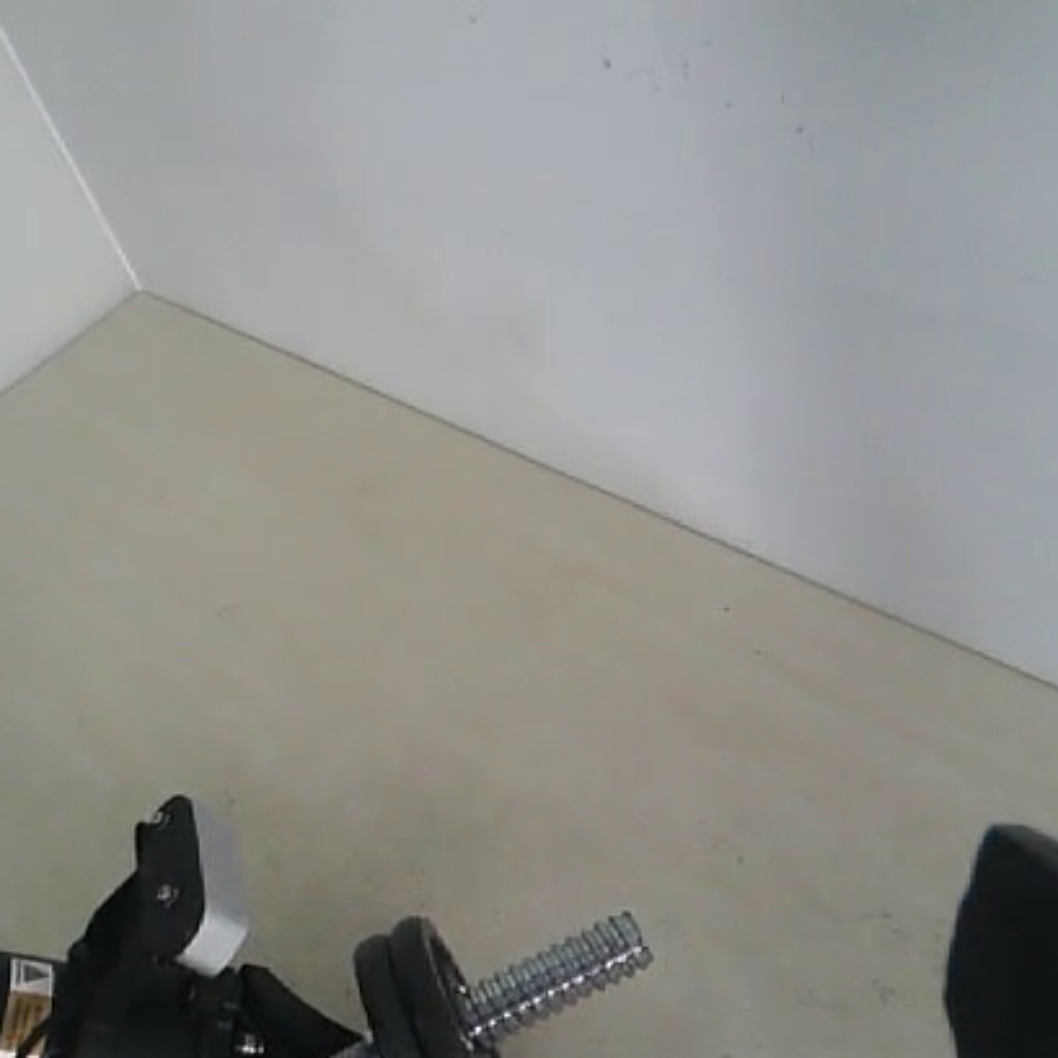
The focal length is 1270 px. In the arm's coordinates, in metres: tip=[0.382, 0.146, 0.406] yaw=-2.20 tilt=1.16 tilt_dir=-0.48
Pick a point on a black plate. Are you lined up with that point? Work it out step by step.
Black plate: at (477, 1038)
Going straight down, the gripper lands: below the picture
Error right in the picture ≈ -0.093 m
Error up in the picture ≈ 0.144 m
Picture right, in the arm's axes = (cos(yaw), sin(yaw)) = (cos(-2.20), sin(-2.20)) = (-0.589, -0.808)
Picture up, in the arm's axes = (-sin(yaw), cos(yaw)) = (0.808, -0.589)
Move = error right × picture right + error up × picture up = -0.093 × (-0.589, -0.808) + 0.144 × (0.808, -0.589) = (0.171, -0.010) m
Goal = tip + move = (0.382, 0.146) + (0.171, -0.010) = (0.553, 0.136) m
Length of the move = √(0.171² + (-0.010)²) = 0.171 m
Lined up (within 0.02 m)? 0.171 ≥ 0.02, so no
